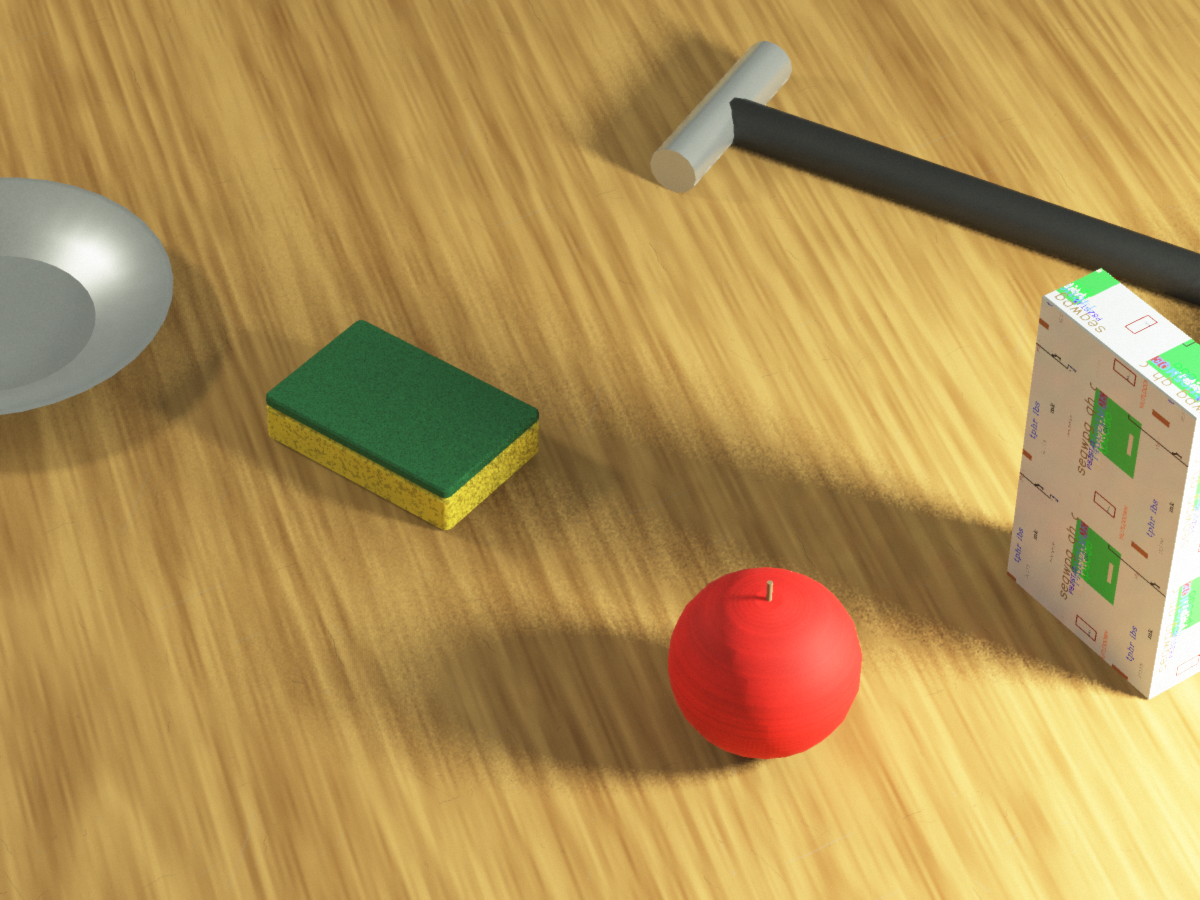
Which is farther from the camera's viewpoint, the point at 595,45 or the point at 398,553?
the point at 595,45

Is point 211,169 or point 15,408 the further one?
point 211,169

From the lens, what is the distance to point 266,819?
1501 millimetres

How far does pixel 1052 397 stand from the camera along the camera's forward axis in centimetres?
152.8

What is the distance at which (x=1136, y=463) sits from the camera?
4.902 feet

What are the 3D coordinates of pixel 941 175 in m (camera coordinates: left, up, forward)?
(-0.175, 0.141, 1.796)

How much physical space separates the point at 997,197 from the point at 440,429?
333 millimetres

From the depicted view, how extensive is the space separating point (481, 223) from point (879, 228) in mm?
205

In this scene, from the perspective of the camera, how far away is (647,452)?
5.499ft

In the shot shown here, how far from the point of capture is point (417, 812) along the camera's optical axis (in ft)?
4.938

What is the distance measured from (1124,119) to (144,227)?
1.730ft

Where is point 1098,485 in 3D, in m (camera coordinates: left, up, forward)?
(-0.217, -0.015, 1.525)

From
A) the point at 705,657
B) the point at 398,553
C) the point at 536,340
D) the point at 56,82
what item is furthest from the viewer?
the point at 56,82

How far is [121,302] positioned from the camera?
68.43 inches

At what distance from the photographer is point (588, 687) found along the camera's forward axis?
1561 millimetres

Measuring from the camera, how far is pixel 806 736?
1496 mm

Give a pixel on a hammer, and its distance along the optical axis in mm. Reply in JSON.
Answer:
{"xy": [905, 179], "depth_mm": 1801}

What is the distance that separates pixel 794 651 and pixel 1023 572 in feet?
0.554
